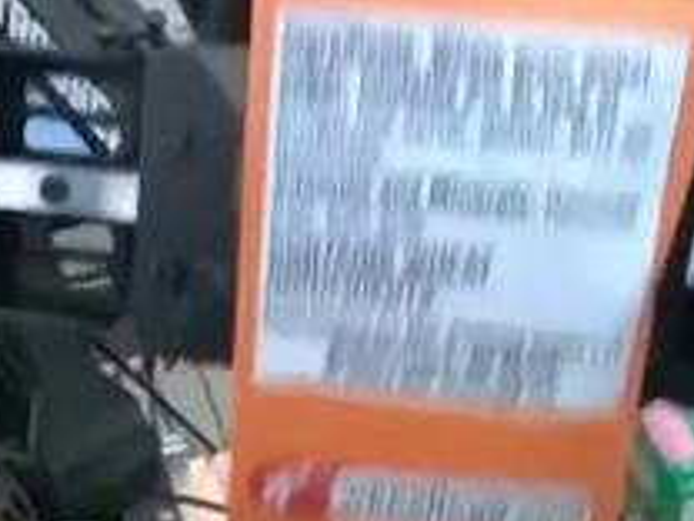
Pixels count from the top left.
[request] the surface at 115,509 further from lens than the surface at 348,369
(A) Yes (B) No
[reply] (A)
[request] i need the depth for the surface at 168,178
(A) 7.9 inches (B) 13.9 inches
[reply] (A)
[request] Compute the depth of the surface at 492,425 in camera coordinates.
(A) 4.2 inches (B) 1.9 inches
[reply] (A)
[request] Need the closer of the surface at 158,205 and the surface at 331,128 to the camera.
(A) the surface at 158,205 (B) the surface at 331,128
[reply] (B)
